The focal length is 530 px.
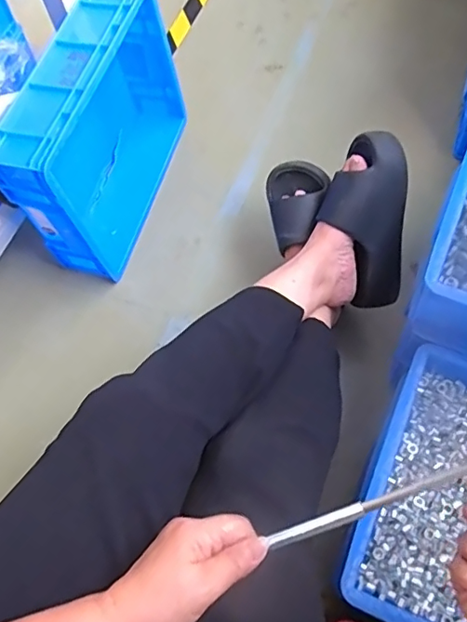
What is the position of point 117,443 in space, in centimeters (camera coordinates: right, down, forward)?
(-10.5, 12.0, 49.5)

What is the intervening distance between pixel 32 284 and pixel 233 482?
638 millimetres

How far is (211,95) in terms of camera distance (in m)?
1.144

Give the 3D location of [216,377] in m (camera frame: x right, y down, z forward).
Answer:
(-0.017, 0.068, 0.551)

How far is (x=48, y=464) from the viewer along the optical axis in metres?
0.506

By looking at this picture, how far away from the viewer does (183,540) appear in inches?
15.78

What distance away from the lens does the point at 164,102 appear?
1066mm

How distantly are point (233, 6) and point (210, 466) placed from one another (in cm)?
115.5

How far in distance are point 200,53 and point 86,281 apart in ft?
1.952

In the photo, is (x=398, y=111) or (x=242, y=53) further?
(x=242, y=53)

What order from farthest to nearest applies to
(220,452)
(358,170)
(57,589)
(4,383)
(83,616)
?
(4,383) > (358,170) > (220,452) > (57,589) > (83,616)

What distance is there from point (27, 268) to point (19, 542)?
60.2 centimetres

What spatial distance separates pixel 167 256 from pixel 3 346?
32.5cm

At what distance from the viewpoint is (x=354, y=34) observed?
118.1 centimetres

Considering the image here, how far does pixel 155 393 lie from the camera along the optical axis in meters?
0.522

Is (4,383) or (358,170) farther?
(4,383)

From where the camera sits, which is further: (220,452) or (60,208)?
(60,208)

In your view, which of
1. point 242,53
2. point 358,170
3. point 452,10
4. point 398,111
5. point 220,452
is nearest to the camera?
point 220,452

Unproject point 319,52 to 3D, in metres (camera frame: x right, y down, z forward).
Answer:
(0.191, -0.574, 1.165)

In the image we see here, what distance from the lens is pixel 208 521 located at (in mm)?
416

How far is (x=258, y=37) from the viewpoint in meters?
1.229

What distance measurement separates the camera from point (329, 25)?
1.194m

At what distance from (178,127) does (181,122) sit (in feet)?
0.048
